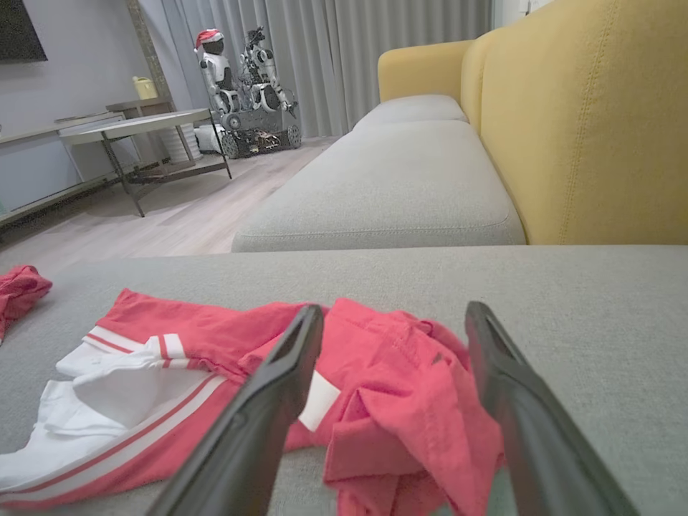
Prompt: What's the camera depth reading for the point at (226, 31)? Reply in plain English.
Response: About 3.63 meters from the camera.

Prompt: distance camera the point at (69, 258)
Reply in plain English.
Response: Roughly 1.73 meters.

Prompt: Tell me the distance from the camera to the point at (430, 182). Reply in plain English.
Response: That's 0.71 meters.

Prompt: Are the camera and the point at (67, 61) separated by more than 7 meters?
Response: no

Prompt: what is distance of the point at (25, 64) to the camera
Reply in plain English.
Response: The depth is 2.49 meters.

Prompt: Is it the case that the point at (537, 400) lies farther from the camera than the point at (675, 468)?
Response: no

Prompt: In the actual world, the point at (430, 182) is how far from the point at (25, 64)? Reply in plain English.
Response: That's roughly 3.03 meters.

